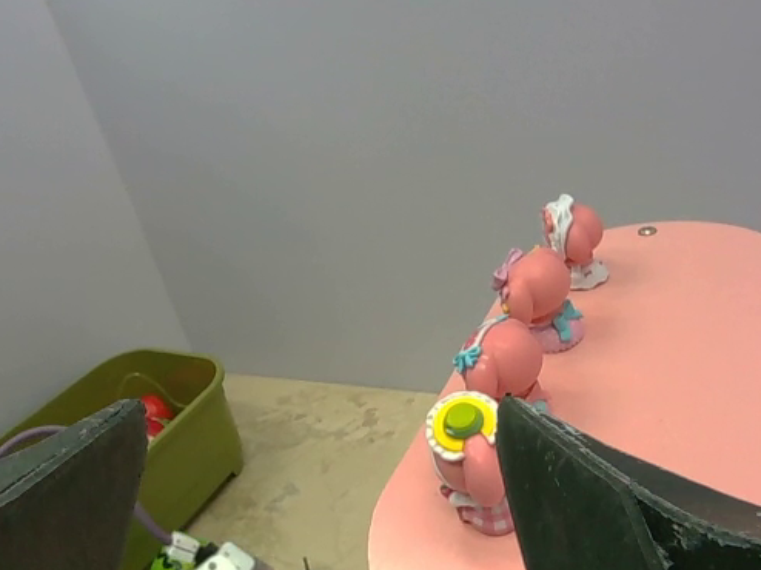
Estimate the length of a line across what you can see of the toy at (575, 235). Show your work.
Actual size ≈ 6.5 cm
Opposite edges: (556, 200), (601, 282)
Apparent size = √((601 - 556)² + (282 - 200)²) = 94 px
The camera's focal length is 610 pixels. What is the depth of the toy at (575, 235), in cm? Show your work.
Depth = focal length · actual size / apparent size = 610 · 6.5 / 94 = 42.2 cm
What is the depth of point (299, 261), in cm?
95.9
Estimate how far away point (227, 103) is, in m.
0.86
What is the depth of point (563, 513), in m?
0.11
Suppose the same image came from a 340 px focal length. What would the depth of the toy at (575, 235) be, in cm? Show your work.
Depth = focal length · actual size / apparent size = 340 · 6.5 / 94 = 23.5 cm
